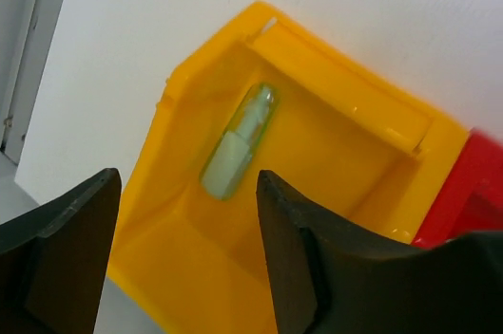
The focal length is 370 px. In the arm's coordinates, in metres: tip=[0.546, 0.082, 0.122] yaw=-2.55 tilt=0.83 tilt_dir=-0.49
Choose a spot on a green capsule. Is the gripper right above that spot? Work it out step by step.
Green capsule: at (239, 145)
Going straight down, the gripper lands at: (264, 138)
Offset right in the picture ~ -0.014 m
Offset up in the picture ~ -0.005 m
Picture right, in the arm's axes = (cos(yaw), sin(yaw)) = (cos(-2.55), sin(-2.55)) = (-0.830, -0.558)
Picture up, in the arm's axes = (-sin(yaw), cos(yaw)) = (0.558, -0.830)
Move = offset right * picture right + offset up * picture up = -0.014 * (-0.830, -0.558) + (-0.005) * (0.558, -0.830) = (0.009, 0.012) m
New position = tip + move = (0.546, 0.082) + (0.009, 0.012) = (0.555, 0.094) m
Distance to move = sqrt(0.009**2 + 0.012**2) = 0.015 m
Lined up (within 0.02 m)? 0.015 < 0.02, so yes
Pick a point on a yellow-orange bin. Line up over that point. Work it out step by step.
Yellow-orange bin: at (341, 143)
Going straight down, the gripper lands at: (264, 138)
Offset right in the picture ~ 0.045 m
Offset up in the picture ~ 0.000 m
Picture right, in the arm's axes = (cos(yaw), sin(yaw)) = (cos(-2.55), sin(-2.55)) = (-0.830, -0.558)
Picture up, in the arm's axes = (-sin(yaw), cos(yaw)) = (0.558, -0.830)
Move = offset right * picture right + offset up * picture up = 0.045 * (-0.830, -0.558) + 0.000 * (0.558, -0.830) = (-0.037, -0.025) m
New position = tip + move = (0.546, 0.082) + (-0.037, -0.025) = (0.509, 0.057) m
Distance to move = sqrt((-0.037)**2 + (-0.025)**2) = 0.045 m
Lined up to begin with (within 0.02 m)? 0.045 >= 0.02, so no
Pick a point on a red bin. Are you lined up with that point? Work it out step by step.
Red bin: at (476, 180)
Going straight down, the gripper lands at: (264, 138)
Offset right in the picture ~ 0.105 m
Offset up in the picture ~ -0.003 m
Picture right, in the arm's axes = (cos(yaw), sin(yaw)) = (cos(-2.55), sin(-2.55)) = (-0.830, -0.558)
Picture up, in the arm's axes = (-sin(yaw), cos(yaw)) = (0.558, -0.830)
Move = offset right * picture right + offset up * picture up = 0.105 * (-0.830, -0.558) + (-0.003) * (0.558, -0.830) = (-0.089, -0.056) m
New position = tip + move = (0.546, 0.082) + (-0.089, -0.056) = (0.457, 0.026) m
Distance to move = sqrt((-0.089)**2 + (-0.056)**2) = 0.105 m
Lined up (within 0.02 m)? 0.105 >= 0.02, so no
